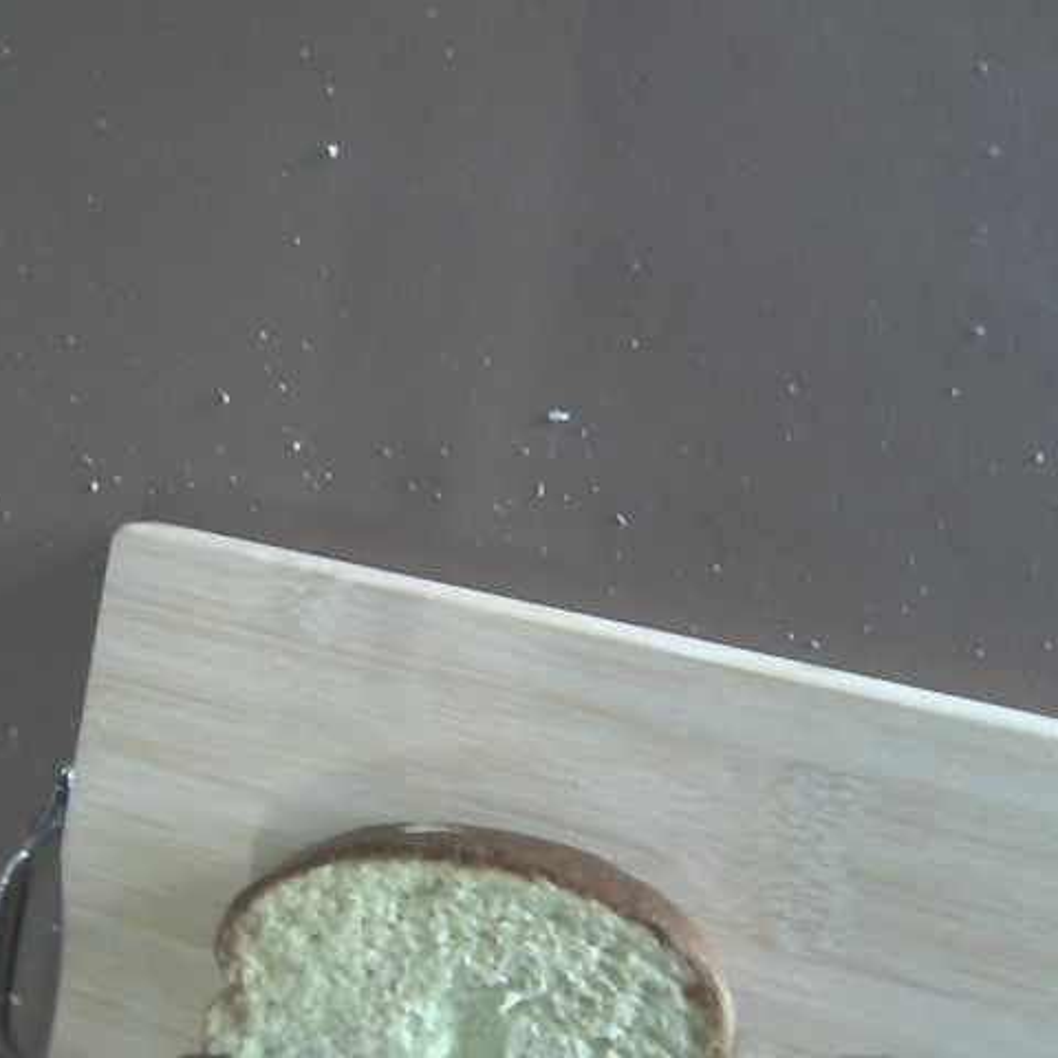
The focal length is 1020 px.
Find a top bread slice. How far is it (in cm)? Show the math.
Pixel: (404, 937)
Edges: (217, 941), (702, 941)
Span in pixels = 702 - 217 = 485 px
Actual span ≈ 9.6 cm
Depth = focal length · actual span / span in pixels = 1020 · 9.6 / 485 = 20.2 cm
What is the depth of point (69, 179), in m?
0.25
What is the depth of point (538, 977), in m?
0.19
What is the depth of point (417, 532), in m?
0.23
